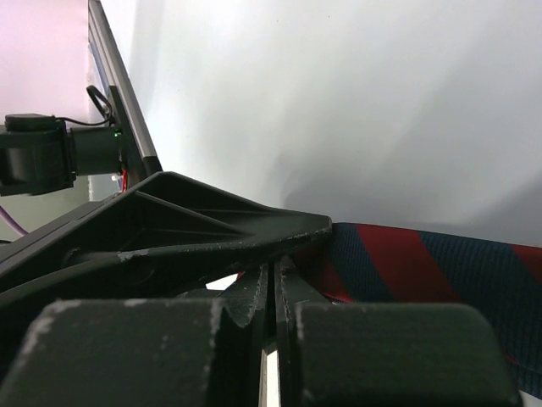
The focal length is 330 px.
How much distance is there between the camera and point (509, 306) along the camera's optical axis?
93 millimetres

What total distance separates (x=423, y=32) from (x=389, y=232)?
0.223 feet

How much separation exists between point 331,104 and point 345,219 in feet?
0.17

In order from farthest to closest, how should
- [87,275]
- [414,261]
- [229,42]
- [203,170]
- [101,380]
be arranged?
[203,170], [229,42], [414,261], [87,275], [101,380]

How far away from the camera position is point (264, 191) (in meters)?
0.20

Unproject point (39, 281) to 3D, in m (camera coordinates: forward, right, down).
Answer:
(0.083, -0.060, 0.021)

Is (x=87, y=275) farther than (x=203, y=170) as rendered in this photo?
No

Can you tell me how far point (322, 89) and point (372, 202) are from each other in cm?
5.5

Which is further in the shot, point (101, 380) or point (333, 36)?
point (333, 36)

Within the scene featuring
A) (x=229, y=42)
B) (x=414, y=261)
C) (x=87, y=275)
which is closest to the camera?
(x=87, y=275)

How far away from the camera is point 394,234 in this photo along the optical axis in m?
0.12

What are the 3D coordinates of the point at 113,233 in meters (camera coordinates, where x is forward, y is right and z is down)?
(0.116, -0.057, 0.013)

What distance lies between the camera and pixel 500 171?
9.8 cm

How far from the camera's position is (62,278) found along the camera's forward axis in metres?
0.09

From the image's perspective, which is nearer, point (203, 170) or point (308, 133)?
point (308, 133)

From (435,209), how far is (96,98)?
0.47m

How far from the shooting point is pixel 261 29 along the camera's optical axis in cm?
18.2

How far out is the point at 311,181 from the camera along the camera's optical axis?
16.6cm

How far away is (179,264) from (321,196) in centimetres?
7.9

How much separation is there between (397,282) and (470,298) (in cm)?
2.5

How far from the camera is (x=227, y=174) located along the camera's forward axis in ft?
0.77

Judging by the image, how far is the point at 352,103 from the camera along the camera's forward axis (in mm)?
138

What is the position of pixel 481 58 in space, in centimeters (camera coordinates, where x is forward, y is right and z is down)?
(9.7, 5.9, -4.0)
